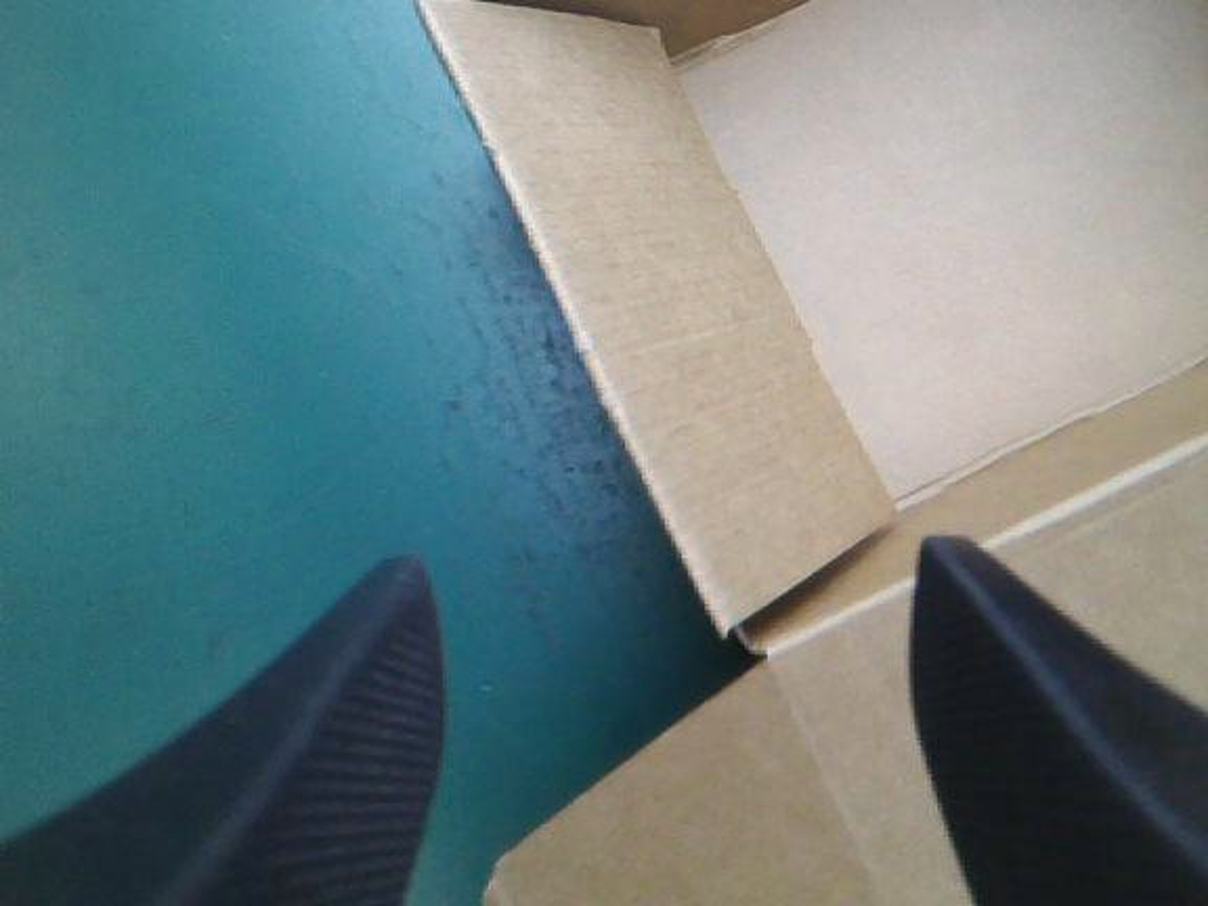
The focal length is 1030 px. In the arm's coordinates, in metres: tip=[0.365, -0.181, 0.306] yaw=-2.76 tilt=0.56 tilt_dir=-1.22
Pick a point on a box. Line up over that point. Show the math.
Box: pixel (930, 212)
Spot straight below the gripper: (661, 580)
Gap right in the picture ≈ 0.100 m
Gap up in the picture ≈ 0.126 m
Picture right, in the arm's axes = (cos(yaw), sin(yaw)) = (cos(-2.76), sin(-2.76)) = (-0.928, -0.372)
Picture up, in the arm's axes = (-sin(yaw), cos(yaw)) = (0.372, -0.928)
Move = gap right * picture right + gap up * picture up = 0.100 * (-0.928, -0.372) + 0.126 * (0.372, -0.928) = (-0.046, -0.154) m
Target = tip + move = (0.365, -0.181) + (-0.046, -0.154) = (0.319, -0.335) m
Distance to move = sqrt((-0.046)^2 + (-0.154)^2) = 0.161 m
Already lined up (within 0.02 m)? 0.161 >= 0.02, so no
